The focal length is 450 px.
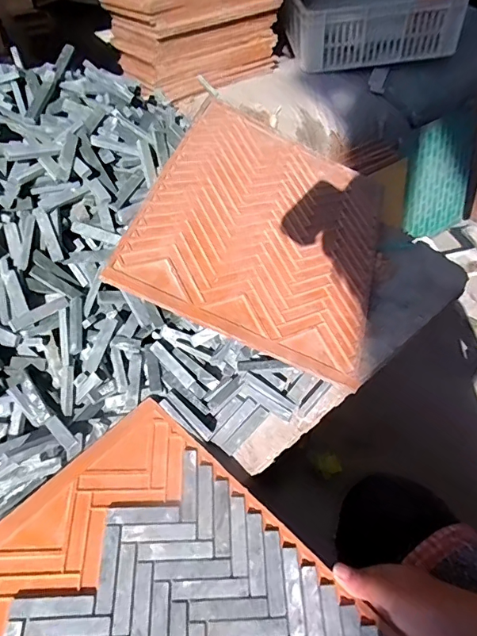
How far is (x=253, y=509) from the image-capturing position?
1.354ft

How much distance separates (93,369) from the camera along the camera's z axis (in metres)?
0.477

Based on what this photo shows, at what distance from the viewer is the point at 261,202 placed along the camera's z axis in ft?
1.876

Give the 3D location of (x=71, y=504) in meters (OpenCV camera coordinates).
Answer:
(-0.149, 0.167, 0.403)

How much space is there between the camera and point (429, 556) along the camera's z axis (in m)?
0.431

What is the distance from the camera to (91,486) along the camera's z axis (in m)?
0.413

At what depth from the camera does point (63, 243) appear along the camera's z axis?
509mm

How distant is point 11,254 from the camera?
477 mm

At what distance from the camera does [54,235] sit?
1.619 ft

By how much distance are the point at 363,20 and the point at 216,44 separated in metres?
0.368

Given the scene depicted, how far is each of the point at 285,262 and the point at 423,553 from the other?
33.7cm

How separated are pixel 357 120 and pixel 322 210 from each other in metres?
0.642

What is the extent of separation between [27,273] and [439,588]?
1.573ft

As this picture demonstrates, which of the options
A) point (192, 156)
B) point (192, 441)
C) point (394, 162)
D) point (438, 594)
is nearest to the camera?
point (438, 594)

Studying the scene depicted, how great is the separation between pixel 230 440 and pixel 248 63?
3.155 ft

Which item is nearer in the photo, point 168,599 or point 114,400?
point 168,599

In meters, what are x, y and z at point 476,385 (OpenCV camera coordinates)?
(0.545, 0.153, 1.032)

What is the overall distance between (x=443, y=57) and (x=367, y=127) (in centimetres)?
34.1

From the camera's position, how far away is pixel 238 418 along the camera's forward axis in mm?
479

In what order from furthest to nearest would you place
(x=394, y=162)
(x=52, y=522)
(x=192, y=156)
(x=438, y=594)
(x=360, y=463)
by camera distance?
(x=394, y=162) → (x=360, y=463) → (x=192, y=156) → (x=52, y=522) → (x=438, y=594)

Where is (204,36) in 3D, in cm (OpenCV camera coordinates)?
(-7.3, -61.4, 98.3)

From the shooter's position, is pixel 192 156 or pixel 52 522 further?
pixel 192 156

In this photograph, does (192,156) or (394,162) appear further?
(394,162)
